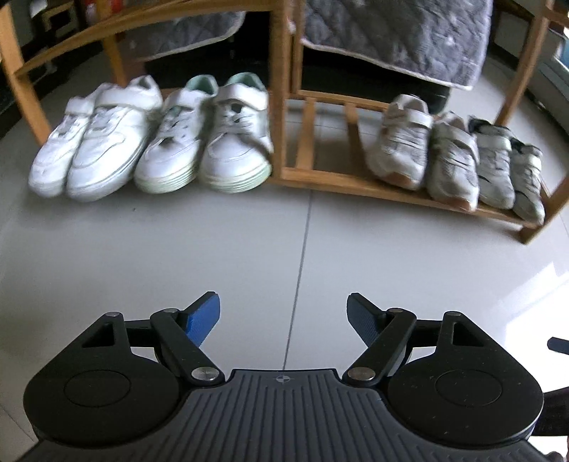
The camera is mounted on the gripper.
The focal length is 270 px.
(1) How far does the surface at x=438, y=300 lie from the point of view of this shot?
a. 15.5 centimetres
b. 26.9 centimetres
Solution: b
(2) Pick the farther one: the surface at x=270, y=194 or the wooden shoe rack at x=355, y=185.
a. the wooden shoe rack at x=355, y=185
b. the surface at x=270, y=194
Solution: b
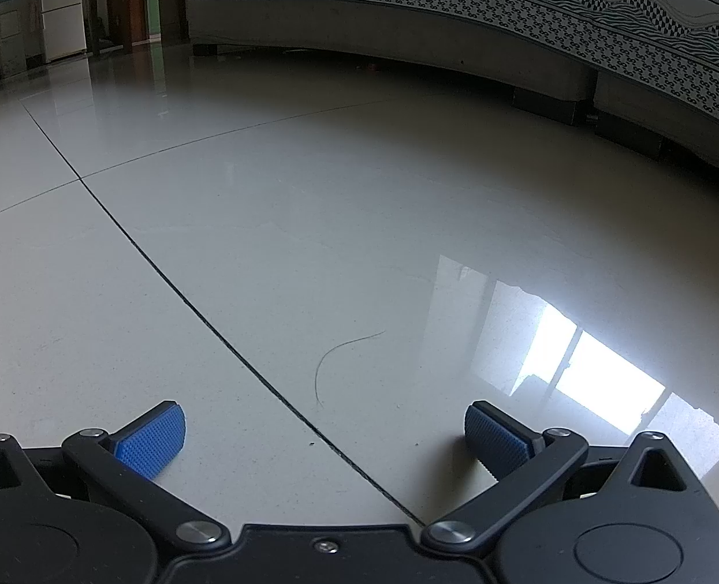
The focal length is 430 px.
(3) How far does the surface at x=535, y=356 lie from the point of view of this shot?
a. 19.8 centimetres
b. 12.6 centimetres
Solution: a
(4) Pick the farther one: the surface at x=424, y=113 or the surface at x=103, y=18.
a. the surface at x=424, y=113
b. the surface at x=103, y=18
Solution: b
